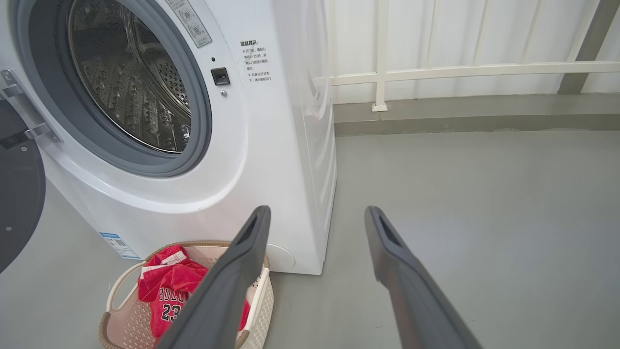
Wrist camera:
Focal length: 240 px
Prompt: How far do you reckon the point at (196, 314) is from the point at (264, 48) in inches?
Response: About 12.2 inches.

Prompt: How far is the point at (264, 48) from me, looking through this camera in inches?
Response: About 11.3 inches.

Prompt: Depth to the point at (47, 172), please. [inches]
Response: About 20.3 inches.

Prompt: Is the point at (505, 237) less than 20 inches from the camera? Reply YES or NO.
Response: NO.

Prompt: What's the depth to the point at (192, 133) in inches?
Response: About 15.8 inches.

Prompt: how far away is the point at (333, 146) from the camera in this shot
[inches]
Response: About 31.1 inches.

